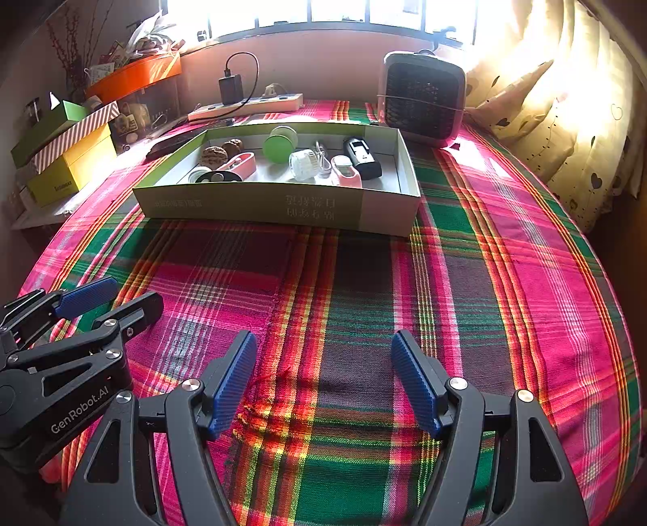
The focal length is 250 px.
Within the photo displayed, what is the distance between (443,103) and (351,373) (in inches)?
12.64

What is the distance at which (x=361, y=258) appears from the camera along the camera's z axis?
0.530 feet

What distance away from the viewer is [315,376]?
0.113 metres

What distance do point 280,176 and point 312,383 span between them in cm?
19.2

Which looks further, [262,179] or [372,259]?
[262,179]

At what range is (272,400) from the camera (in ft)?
0.346

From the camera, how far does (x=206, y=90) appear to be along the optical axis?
512 millimetres

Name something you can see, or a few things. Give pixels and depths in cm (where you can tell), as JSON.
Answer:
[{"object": "shallow green-and-white cardboard box", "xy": [259, 202], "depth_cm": 16.7}, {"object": "clear faceted jar", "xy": [303, 163]}, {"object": "black rectangular gadget", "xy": [361, 158], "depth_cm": 21.2}]

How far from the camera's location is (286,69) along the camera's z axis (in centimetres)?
47.0

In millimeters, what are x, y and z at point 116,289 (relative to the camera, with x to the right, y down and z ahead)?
(-158, 14, 143)

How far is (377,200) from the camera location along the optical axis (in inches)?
5.98

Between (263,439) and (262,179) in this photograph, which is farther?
(262,179)

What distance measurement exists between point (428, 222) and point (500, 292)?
8.0cm

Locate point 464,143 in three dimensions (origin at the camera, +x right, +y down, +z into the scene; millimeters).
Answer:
(240, -216, 329)

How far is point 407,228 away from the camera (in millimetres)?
165

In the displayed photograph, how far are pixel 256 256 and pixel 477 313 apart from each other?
149mm

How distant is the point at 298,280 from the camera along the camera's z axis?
151 mm

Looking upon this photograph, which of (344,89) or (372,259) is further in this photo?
(344,89)
